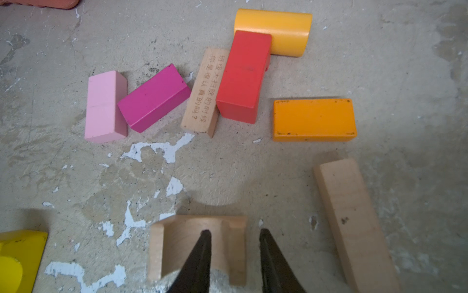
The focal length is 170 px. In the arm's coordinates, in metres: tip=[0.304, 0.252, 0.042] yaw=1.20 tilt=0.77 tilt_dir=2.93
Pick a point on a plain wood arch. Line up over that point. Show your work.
Plain wood arch: at (174, 238)
Spot straight below the gripper: (232, 240)
Gap right in the picture ~ -0.039 m
Gap up in the picture ~ -0.002 m
Picture right, in the arm's axes = (cos(yaw), sin(yaw)) = (cos(1.20), sin(1.20)) = (0.362, 0.932)
Picture up, in the arm's axes = (-sin(yaw), cos(yaw)) = (-0.932, 0.362)
Move = gap right * picture right + gap up * picture up = -0.039 * (0.362, 0.932) + (-0.002) * (-0.932, 0.362) = (-0.012, -0.037) m
Goal = tip + move = (0.304, 0.252) + (-0.012, -0.037) = (0.292, 0.215) m
Length of the move = sqrt((-0.012)**2 + (-0.037)**2) = 0.039 m
Lined up before moving (within 0.02 m)? 0.039 >= 0.02, so no
